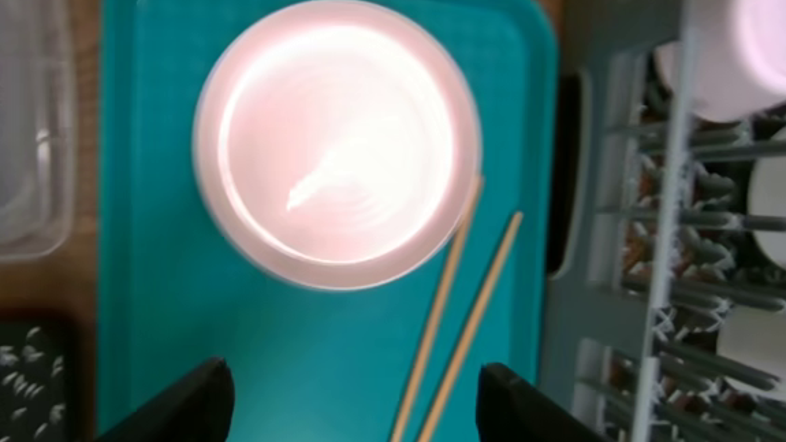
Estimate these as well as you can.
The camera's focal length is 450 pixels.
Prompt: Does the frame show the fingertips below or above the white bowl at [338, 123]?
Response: below

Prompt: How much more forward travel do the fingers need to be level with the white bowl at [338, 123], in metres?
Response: 0.231 metres

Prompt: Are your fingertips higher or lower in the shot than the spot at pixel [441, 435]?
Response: higher

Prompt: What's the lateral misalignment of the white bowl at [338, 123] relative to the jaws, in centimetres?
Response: 1.3 centimetres to the left

